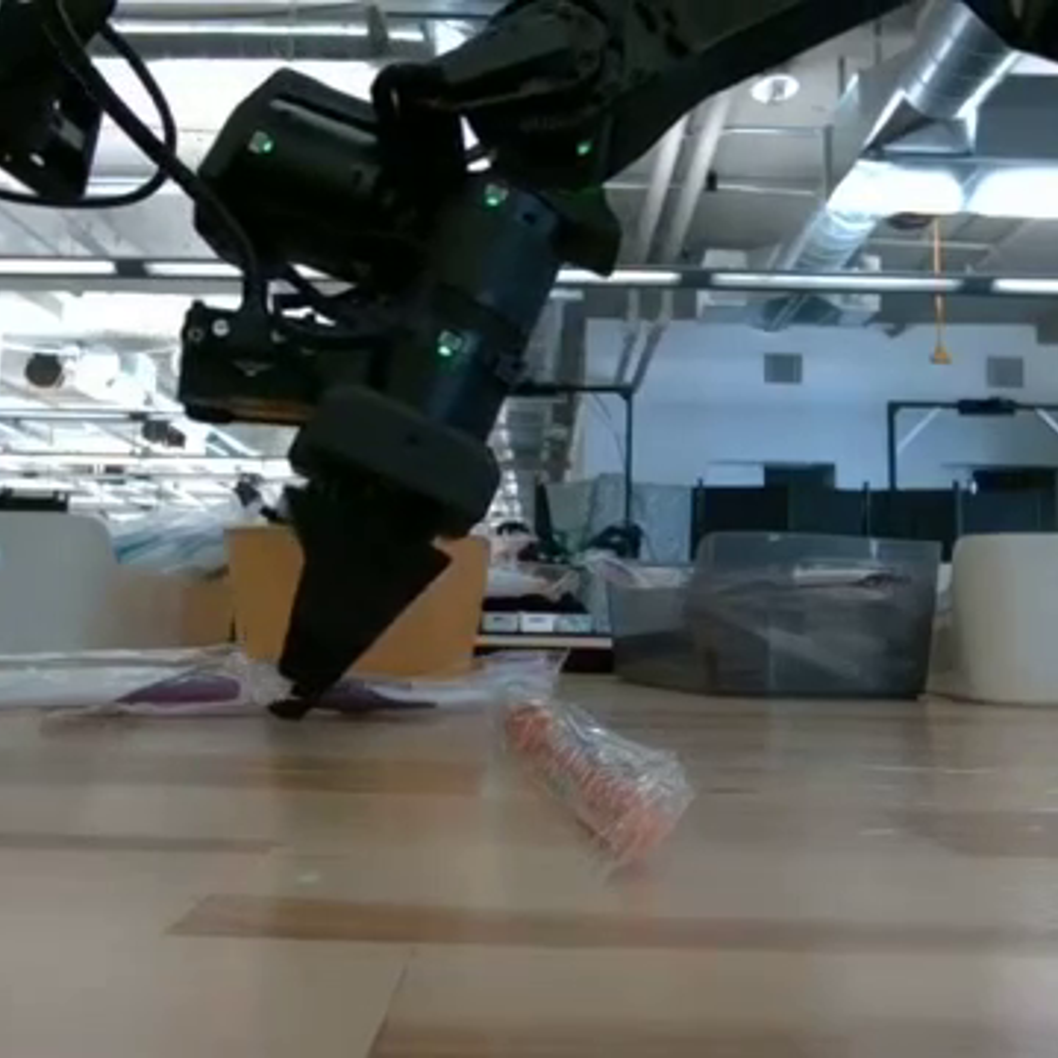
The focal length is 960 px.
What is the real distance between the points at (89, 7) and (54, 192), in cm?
9.4
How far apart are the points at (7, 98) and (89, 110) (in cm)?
7.3
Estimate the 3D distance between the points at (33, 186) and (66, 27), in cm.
8.5
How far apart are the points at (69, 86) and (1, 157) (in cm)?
5.9
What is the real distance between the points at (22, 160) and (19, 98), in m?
0.036
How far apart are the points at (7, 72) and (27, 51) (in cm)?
1.2
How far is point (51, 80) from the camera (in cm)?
35.7
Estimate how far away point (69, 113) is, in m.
0.430
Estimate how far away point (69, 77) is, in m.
0.421
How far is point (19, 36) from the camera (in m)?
0.358
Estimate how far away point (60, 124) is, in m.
0.412
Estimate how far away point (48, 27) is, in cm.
34.8
